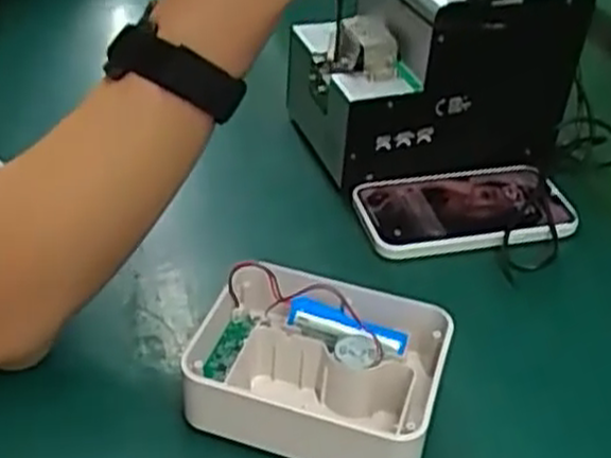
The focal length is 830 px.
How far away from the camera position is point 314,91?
0.62m

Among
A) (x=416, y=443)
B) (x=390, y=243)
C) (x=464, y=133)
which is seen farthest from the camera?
(x=464, y=133)

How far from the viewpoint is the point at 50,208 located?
42.0cm

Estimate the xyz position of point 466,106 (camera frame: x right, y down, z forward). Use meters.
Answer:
(0.115, -0.088, 0.597)

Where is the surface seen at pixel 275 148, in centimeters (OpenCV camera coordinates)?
(-2.3, -6.1, 63.8)

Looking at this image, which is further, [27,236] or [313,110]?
[313,110]

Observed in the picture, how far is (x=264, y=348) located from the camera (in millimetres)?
449

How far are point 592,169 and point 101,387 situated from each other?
1.397ft

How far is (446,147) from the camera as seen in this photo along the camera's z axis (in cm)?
61.7

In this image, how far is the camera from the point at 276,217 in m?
0.68

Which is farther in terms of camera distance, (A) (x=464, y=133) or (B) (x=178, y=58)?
(A) (x=464, y=133)

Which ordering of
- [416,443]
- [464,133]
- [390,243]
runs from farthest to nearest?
[464,133]
[390,243]
[416,443]

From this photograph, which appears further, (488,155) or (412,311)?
(488,155)

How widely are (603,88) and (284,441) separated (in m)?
1.21

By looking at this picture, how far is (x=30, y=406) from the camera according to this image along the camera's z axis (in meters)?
0.46

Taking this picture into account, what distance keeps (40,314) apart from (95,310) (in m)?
0.07

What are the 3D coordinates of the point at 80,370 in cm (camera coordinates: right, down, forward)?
(-13.0, 8.2, 48.2)

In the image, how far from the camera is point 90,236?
0.43m

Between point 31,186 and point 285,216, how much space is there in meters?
0.28

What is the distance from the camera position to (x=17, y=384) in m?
0.47

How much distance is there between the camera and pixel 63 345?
1.592 ft

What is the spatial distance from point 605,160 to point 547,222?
5.28 inches

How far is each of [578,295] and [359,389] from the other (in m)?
0.17
